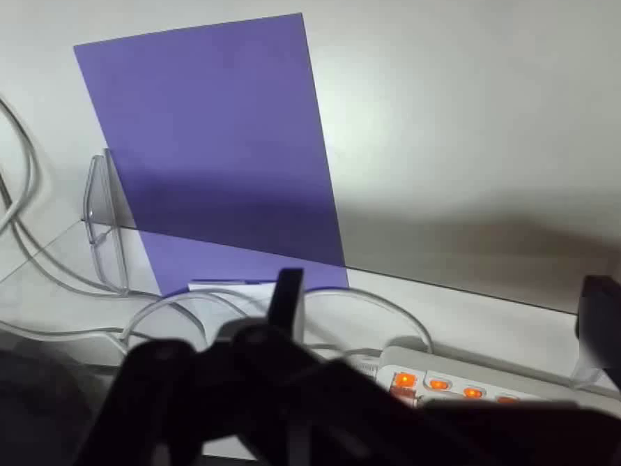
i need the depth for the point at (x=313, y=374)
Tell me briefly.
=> In this image, the depth of the point at (x=313, y=374) is roughly 9.5 centimetres.
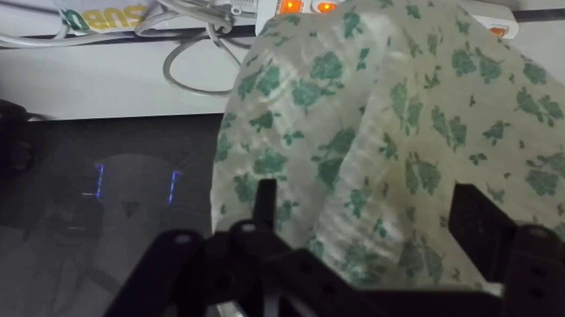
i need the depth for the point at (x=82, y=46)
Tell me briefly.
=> In this image, the depth of the point at (x=82, y=46) is roughly 54.1 centimetres.
